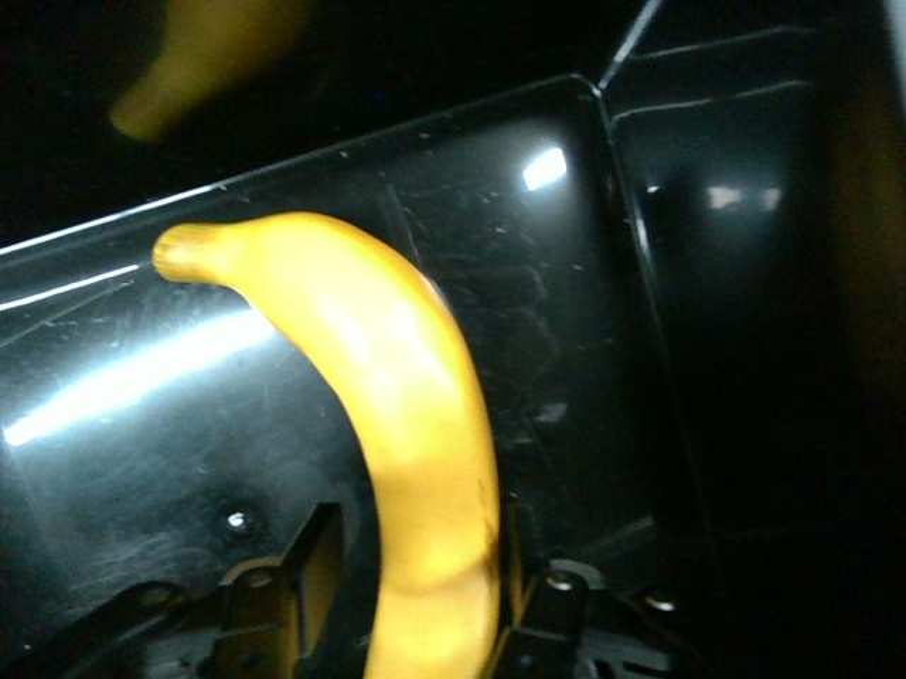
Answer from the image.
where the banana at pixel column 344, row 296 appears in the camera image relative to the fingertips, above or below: above
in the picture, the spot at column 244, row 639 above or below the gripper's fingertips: below
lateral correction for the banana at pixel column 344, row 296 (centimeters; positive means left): +1.7
